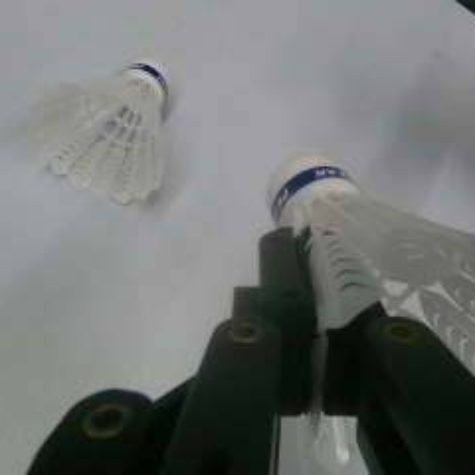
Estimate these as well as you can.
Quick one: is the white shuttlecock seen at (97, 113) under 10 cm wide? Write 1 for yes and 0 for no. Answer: 1
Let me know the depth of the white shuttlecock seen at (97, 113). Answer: Approx. 23.9 cm
